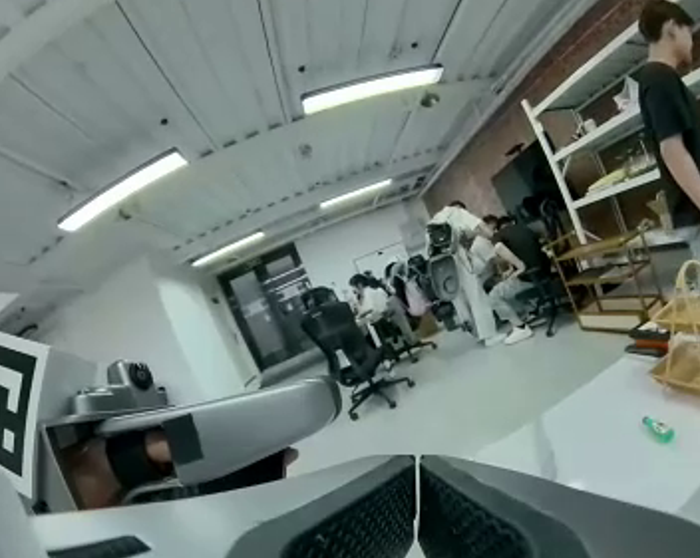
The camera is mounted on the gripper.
How far away does pixel <454, 346> sit from the point where this was shot? No need to be exact. Write numbers in words.
Answer:
eleven feet
How far away does pixel <476, 286> sit from the point where this was shot? No need to be exact. Write numbers in words.
Answer:
nine feet
How far away does pixel <432, 336> sit from the point where this was shot? No need to be exact. Write numbers in words.
Answer:
fourteen feet
How far away does pixel <414, 124> sit from the point where this was shot? No need to be exact. Write numbers in words.
Answer:
thirteen feet
How far away does pixel <339, 318> sit from the point where this was shot? No need to be exact. Write numbers in words.
Answer:
eight feet
